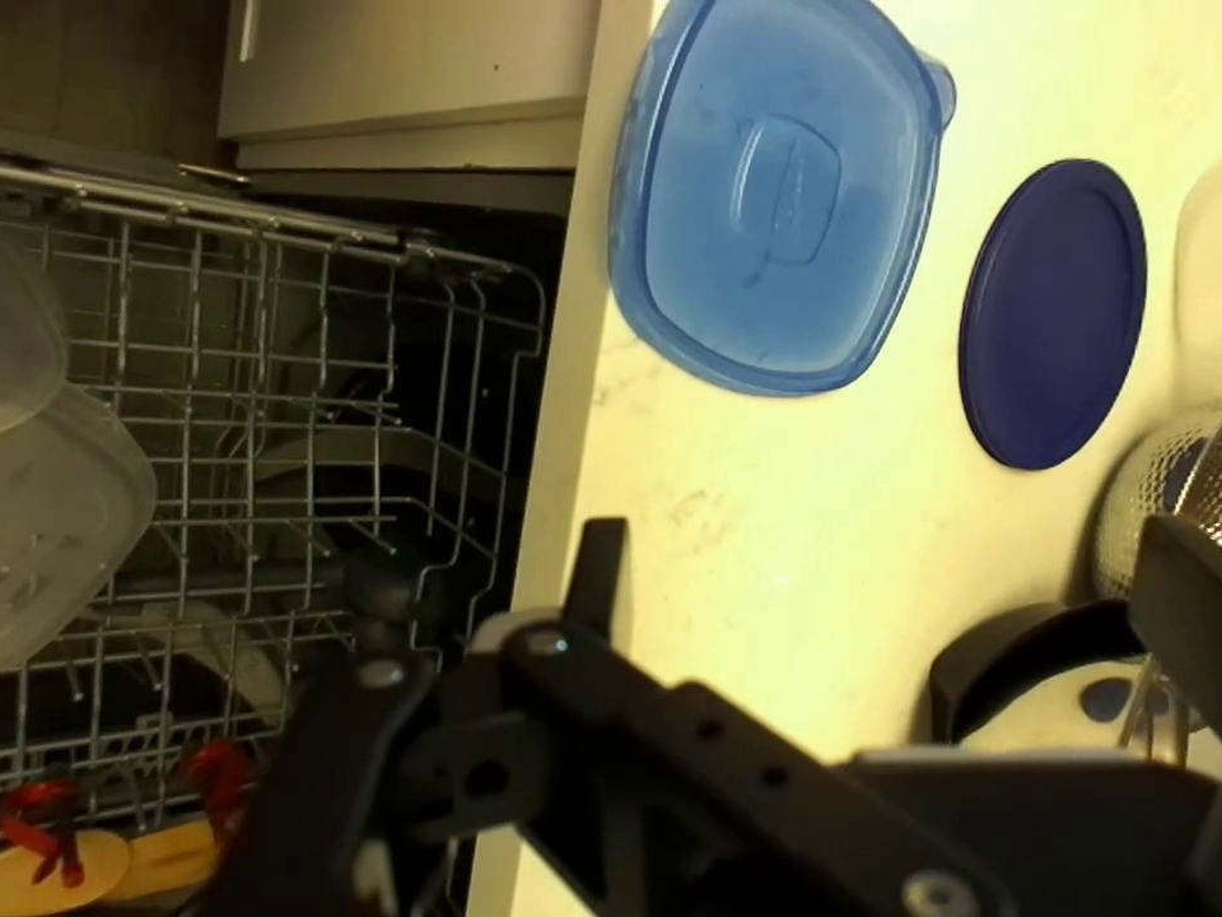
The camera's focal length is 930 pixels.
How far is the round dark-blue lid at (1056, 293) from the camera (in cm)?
53.1
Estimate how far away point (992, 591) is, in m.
0.585
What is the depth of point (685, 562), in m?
0.421
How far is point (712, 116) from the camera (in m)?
0.369
